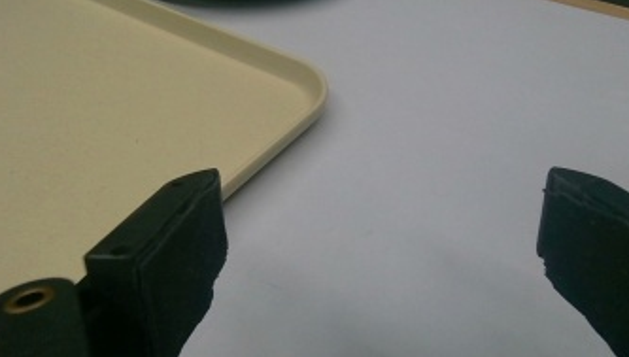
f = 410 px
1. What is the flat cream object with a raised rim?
It looks like a tray.
2. Compute the depth of point x=356, y=174 in camera coordinates.
Around 19.6 cm.
3. How much more remote from the camera is point x=588, y=101 than the tray at x=297, y=121?
Just about 4.9 cm.
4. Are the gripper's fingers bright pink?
No, they're dark, nearly black.
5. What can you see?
A cream tray on a pale grey surface, two dark gripper fingers, and a dark object partly in view at the top edge.
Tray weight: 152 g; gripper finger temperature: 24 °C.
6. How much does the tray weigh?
152 g
